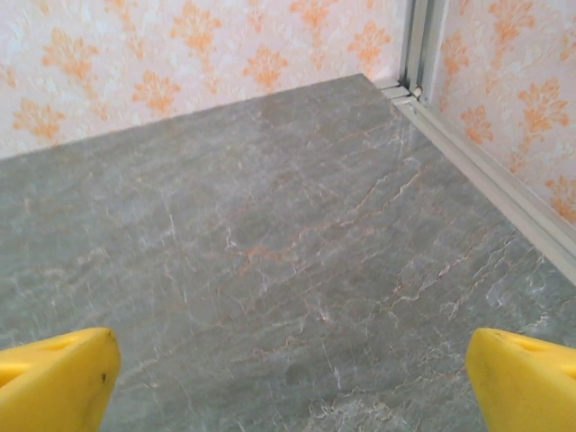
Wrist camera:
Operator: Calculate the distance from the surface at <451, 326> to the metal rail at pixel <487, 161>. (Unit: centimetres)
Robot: About 21.3 cm, straight-line.
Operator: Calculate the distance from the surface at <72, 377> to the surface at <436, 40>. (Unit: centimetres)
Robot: About 49.9 cm, straight-line.
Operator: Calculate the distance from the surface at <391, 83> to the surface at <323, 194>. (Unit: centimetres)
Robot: About 26.3 cm, straight-line.
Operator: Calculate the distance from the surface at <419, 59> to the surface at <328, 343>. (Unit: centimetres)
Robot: About 40.9 cm, straight-line.
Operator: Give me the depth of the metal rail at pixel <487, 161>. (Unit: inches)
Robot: The metal rail at pixel <487, 161> sits about 14.4 in away.
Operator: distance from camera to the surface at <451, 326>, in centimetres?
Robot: Depth: 22.7 cm.
